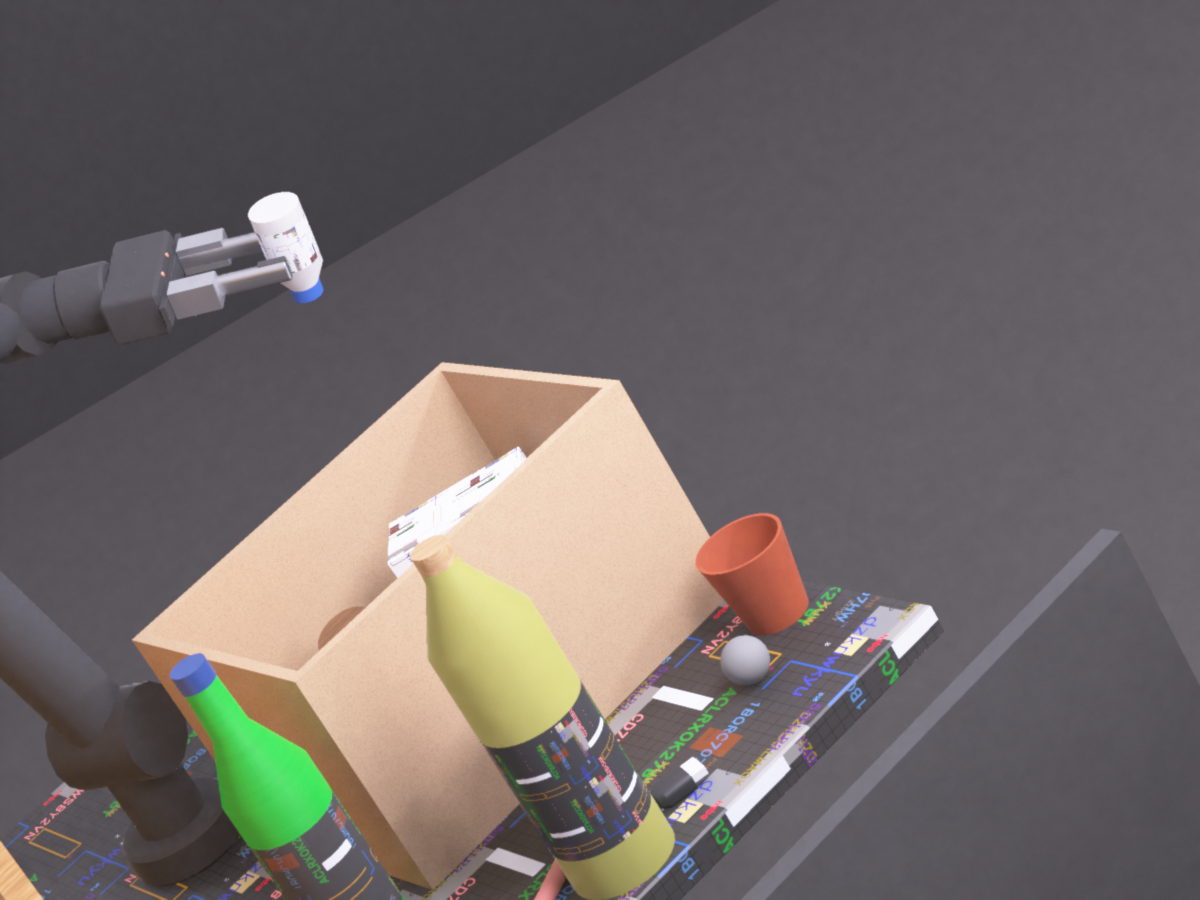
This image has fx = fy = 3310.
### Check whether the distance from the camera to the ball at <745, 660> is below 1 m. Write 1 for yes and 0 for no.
0

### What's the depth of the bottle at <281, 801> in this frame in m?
approx. 2.48 m

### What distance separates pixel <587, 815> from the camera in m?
approx. 2.47 m

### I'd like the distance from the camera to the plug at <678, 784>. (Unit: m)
approx. 2.56 m

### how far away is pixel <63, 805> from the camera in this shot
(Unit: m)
approx. 3.08 m

